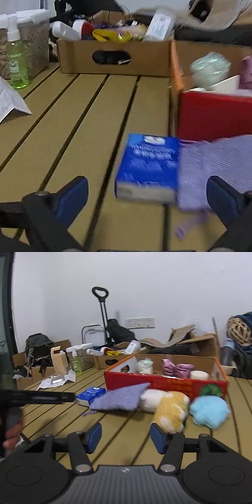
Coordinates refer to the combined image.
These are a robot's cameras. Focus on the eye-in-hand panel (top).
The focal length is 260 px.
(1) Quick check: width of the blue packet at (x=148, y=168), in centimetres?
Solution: 5.1 centimetres
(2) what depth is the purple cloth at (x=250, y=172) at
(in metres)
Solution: 0.203 metres
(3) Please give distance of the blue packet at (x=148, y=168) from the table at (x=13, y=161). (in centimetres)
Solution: 15.0 centimetres
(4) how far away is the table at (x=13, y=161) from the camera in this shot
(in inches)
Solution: 9.8 inches
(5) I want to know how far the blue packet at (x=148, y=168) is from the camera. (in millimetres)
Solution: 219 millimetres
